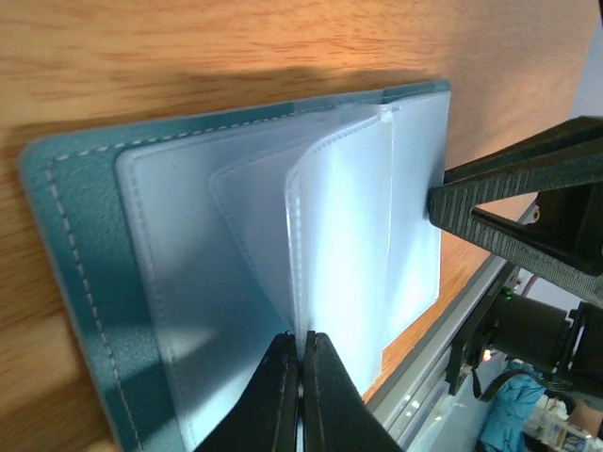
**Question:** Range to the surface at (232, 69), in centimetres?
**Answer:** 7.9 cm

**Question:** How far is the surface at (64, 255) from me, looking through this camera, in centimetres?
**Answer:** 6.2 cm

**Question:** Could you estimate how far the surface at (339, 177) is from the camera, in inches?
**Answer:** 4.0 in

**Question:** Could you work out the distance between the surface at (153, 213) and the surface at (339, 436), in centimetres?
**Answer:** 5.0 cm

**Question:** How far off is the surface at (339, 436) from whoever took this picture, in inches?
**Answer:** 2.0 in

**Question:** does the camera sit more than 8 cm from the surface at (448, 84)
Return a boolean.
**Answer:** true

